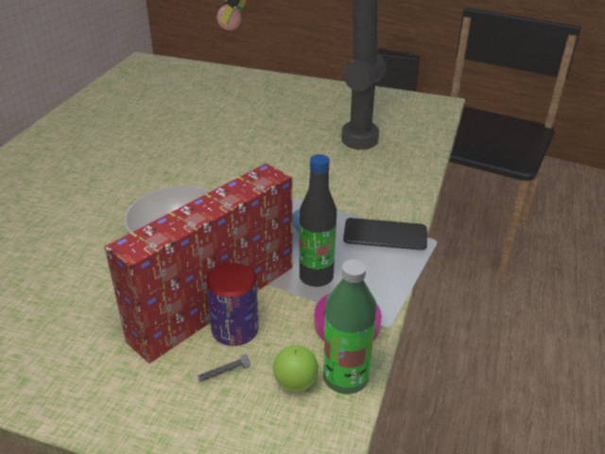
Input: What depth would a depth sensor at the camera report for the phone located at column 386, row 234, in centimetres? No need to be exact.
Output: 118 centimetres
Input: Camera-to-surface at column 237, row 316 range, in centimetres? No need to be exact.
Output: 93 centimetres
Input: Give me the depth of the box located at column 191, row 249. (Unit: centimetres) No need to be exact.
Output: 90 centimetres
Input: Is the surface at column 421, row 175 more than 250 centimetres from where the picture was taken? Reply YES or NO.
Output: NO
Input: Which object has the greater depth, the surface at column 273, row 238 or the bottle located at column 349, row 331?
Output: the surface at column 273, row 238
